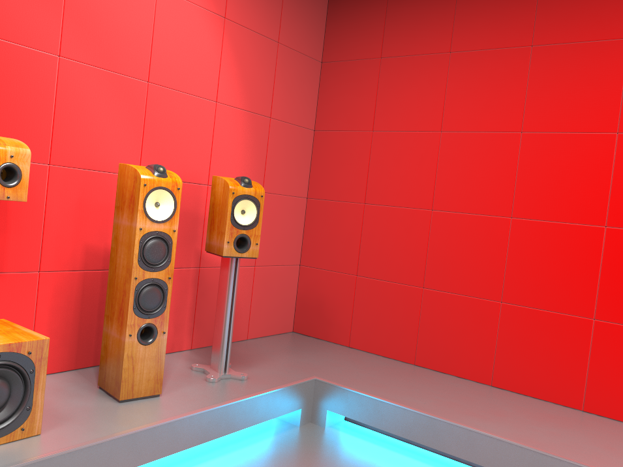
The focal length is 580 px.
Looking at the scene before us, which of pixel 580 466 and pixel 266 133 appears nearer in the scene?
pixel 580 466

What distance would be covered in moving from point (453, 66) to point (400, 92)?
1.26 ft

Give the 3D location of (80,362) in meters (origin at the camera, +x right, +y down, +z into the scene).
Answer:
(-1.16, 0.65, 2.91)

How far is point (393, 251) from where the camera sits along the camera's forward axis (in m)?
3.84

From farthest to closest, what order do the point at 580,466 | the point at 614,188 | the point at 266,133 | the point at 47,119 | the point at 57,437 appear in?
the point at 266,133
the point at 614,188
the point at 47,119
the point at 580,466
the point at 57,437

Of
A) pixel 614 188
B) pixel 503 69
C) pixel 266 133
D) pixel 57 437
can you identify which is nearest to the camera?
pixel 57 437

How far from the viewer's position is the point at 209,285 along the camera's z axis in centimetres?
357

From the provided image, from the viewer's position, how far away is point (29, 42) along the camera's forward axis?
99.3 inches

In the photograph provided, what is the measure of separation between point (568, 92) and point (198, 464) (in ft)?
8.93

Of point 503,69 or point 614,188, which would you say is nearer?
point 614,188

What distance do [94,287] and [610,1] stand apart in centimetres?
311

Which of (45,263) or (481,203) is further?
(481,203)

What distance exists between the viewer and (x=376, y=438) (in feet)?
10.1

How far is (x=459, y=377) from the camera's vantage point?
3549 millimetres

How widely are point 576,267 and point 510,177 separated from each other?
62 centimetres

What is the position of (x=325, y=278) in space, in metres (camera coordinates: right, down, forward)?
(0.10, 0.33, 4.15)

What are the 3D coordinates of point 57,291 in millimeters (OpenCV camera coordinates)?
(-1216, 277, 2765)

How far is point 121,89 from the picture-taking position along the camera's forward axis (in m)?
2.92

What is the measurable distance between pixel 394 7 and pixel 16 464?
3391 mm

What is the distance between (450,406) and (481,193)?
1279 millimetres

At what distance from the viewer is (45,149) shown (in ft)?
8.66

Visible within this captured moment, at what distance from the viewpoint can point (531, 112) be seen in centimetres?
334

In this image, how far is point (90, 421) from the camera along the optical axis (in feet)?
7.50
